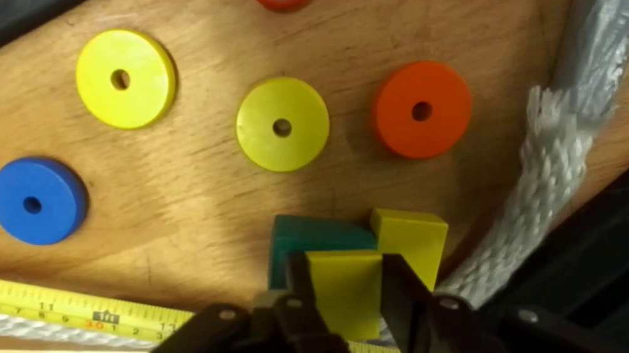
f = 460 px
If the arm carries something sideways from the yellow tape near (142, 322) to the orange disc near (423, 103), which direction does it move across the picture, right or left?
Right

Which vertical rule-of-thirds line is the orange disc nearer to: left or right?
Right

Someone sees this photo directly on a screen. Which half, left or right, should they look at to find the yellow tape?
Left

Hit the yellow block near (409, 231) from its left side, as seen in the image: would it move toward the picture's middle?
No

